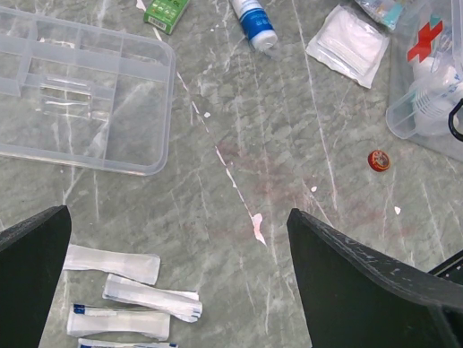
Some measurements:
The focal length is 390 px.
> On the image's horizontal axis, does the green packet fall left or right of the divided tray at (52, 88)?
Right.
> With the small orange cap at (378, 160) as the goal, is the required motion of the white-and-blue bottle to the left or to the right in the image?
Right.
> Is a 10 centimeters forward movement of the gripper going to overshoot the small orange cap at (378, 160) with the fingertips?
No.
